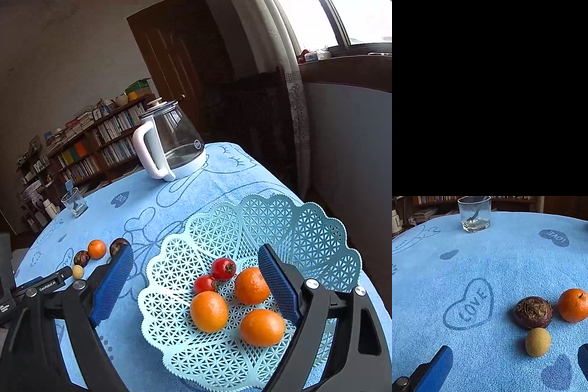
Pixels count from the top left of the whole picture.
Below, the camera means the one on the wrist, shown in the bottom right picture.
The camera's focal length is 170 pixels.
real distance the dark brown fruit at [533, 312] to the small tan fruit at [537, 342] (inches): 1.4
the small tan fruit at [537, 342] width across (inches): 1.0
